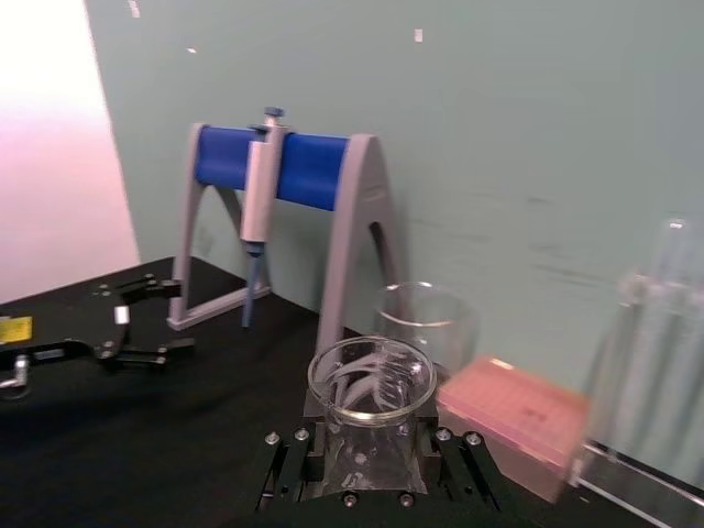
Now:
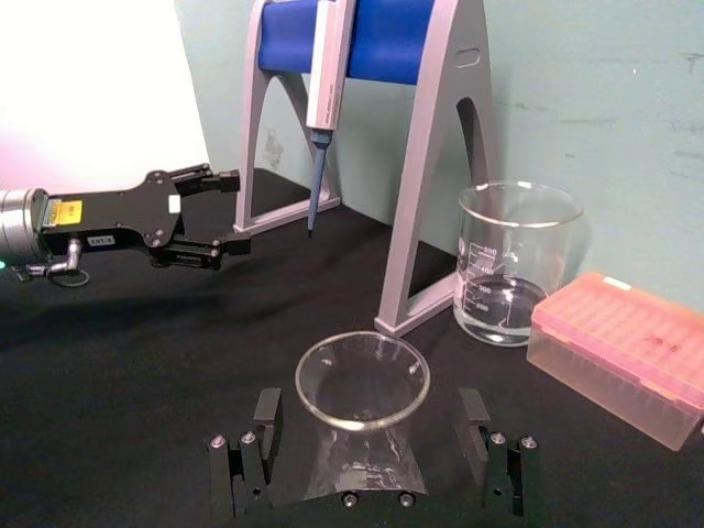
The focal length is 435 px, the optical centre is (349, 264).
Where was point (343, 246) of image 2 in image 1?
[275, 336]
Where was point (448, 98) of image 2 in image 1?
[360, 223]
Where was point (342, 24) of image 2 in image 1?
[272, 159]
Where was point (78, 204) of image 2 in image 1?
[27, 320]
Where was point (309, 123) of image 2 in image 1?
[245, 237]
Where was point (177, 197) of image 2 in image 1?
[124, 308]
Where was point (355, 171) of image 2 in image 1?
[284, 264]
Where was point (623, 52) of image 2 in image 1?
[486, 190]
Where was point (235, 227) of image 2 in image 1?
[170, 320]
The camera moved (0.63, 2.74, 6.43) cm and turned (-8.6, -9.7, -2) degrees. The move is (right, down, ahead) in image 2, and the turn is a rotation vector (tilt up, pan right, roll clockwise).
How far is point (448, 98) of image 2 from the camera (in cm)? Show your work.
Same point in image 1: (360, 223)
Lens distortion: small
With the camera's turn undone = (360, 223) rotated by (8.6, 9.7, 2) degrees = (439, 156)
Shift in y = 156 - 98 = 58 px
Pixels from centre = 156 - 264 = -108 px
Depth = (focal length · move down - pixels from centre · move ahead) / shift = (435 · 2.74 - (-108) · 6.43) / 58 = (1191.9 - (-694.44)) / 58 = 1886.34 / 58 = 32.5 cm
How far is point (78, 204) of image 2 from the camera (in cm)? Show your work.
Same point in image 1: (27, 320)
Lens distortion: small
With the camera's turn undone = (27, 320) rotated by (8.6, 9.7, 2) degrees = (130, 243)
Shift in x = 130 - 78 = 52 px
Pixels from centre = 130 - 349 = -219 px
Depth = (focal length · move right - pixels from centre · move ahead) / shift = (435 · 0.63 - (-219) · 6.43) / 52 = (274.05 - (-1408.17)) / 52 = 1682.22 / 52 = 32.4 cm
